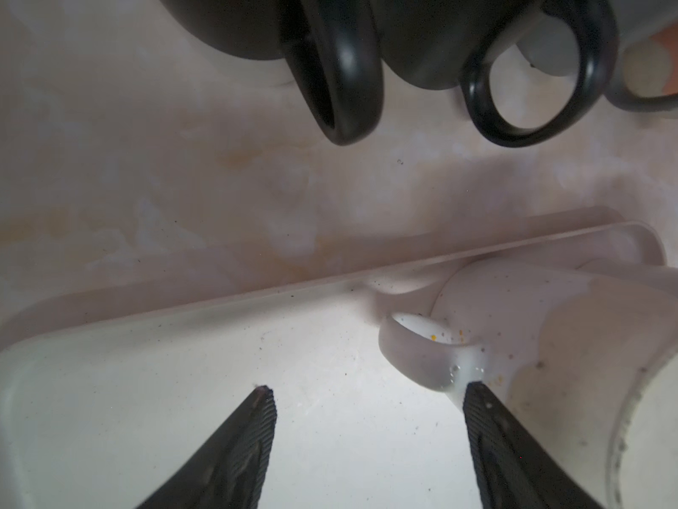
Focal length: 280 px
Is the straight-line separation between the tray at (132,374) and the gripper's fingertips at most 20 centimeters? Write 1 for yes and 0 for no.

1

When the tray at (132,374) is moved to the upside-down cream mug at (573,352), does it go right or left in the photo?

right

